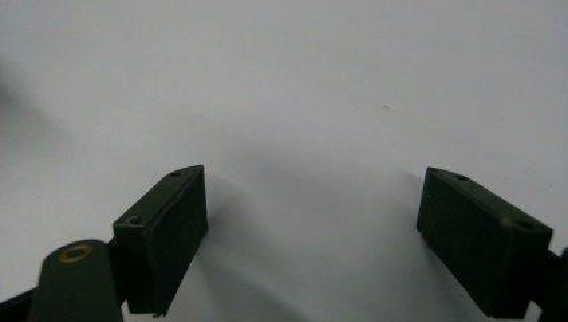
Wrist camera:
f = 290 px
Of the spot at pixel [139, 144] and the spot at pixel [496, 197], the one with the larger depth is the spot at pixel [139, 144].
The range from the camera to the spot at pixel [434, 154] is one hundred twenty-three millimetres.
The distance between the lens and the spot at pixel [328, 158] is one hundred twenty-two millimetres.
